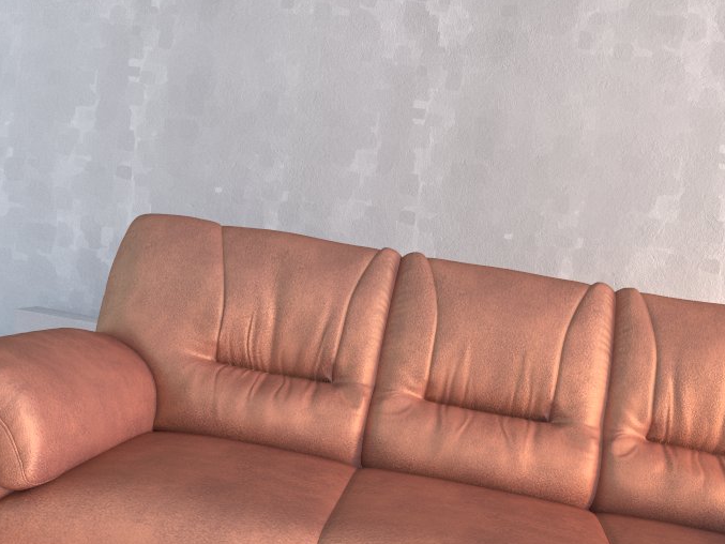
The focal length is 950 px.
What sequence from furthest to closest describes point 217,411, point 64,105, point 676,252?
point 64,105, point 676,252, point 217,411

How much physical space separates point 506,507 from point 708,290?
156cm

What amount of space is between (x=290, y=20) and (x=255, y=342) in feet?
4.86

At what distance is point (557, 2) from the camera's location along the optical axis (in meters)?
3.30

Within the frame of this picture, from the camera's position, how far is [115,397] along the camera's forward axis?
2094mm

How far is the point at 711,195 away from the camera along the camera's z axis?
324 centimetres

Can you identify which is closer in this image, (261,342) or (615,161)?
(261,342)

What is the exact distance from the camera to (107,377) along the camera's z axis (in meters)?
2.11

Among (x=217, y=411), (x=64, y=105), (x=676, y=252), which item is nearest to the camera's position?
(x=217, y=411)

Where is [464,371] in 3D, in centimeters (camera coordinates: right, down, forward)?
(25, 24, 230)

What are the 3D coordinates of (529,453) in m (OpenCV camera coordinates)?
(0.39, 0.42, 2.19)

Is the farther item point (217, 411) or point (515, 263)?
point (515, 263)

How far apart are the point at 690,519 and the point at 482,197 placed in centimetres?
148

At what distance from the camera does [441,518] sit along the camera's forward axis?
186 cm

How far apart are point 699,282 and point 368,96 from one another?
1.31 m

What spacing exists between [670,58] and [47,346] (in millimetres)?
2295

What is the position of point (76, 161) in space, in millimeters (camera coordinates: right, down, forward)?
(-1054, -408, 3504)

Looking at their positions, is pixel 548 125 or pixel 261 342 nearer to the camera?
pixel 261 342

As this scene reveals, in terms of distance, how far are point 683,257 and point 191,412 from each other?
184 centimetres

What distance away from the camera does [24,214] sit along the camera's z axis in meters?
3.53

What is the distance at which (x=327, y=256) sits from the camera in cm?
246

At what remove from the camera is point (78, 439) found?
1.88 m

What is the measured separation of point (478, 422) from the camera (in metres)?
2.26
